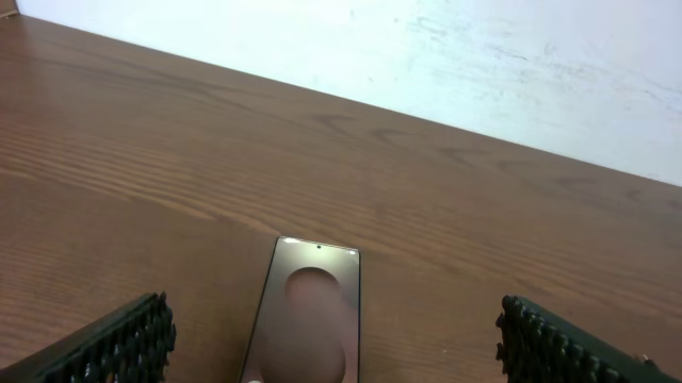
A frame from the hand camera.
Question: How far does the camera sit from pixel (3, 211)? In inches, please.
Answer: 10.7 in.

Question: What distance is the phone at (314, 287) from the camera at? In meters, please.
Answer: 0.289 m.

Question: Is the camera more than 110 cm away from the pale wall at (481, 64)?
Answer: No.

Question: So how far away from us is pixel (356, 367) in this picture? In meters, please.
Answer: 0.242 m.

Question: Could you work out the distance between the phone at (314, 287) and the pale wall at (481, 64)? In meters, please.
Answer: 0.467 m.

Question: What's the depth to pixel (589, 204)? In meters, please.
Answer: 0.519 m.

